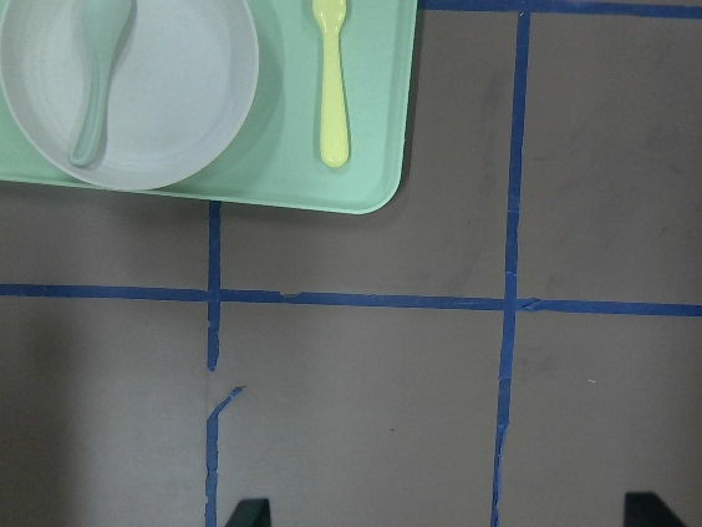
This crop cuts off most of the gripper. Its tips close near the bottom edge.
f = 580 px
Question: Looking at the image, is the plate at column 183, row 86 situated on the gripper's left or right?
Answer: That's left.

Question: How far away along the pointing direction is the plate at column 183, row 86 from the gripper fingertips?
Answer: Still 0.315 m.

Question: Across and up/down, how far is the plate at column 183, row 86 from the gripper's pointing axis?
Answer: Move the gripper 0.186 m to the left and 0.195 m up.

